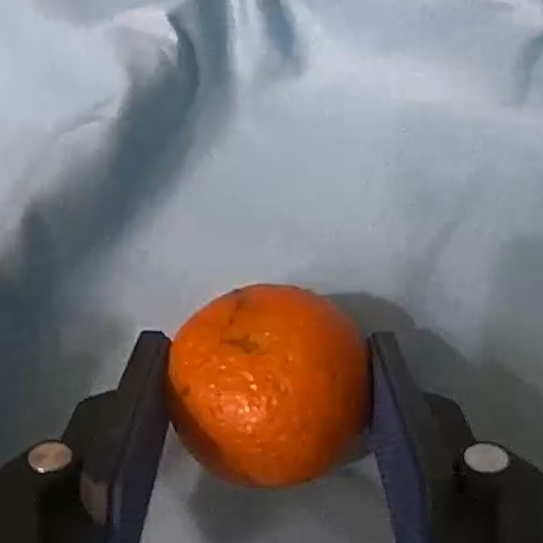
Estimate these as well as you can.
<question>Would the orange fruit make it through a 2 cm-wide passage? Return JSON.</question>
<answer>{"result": false}</answer>
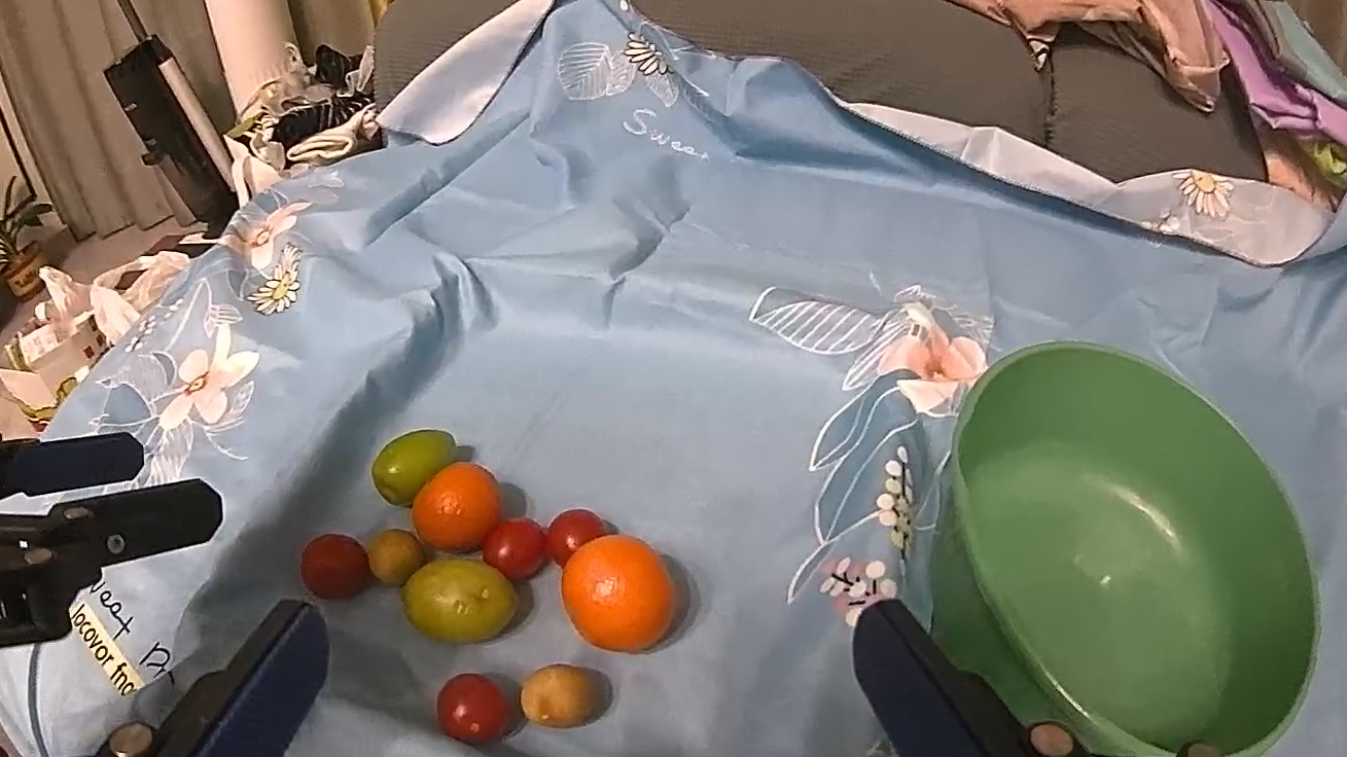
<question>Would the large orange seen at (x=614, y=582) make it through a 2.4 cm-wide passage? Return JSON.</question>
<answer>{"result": false}</answer>
